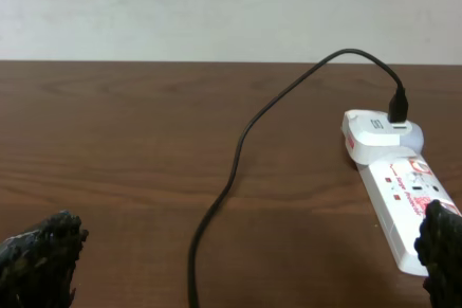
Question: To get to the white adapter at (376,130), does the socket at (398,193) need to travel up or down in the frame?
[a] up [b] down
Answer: a

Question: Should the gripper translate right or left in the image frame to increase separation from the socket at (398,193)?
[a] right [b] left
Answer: b

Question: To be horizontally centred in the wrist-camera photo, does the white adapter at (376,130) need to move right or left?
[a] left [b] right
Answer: a

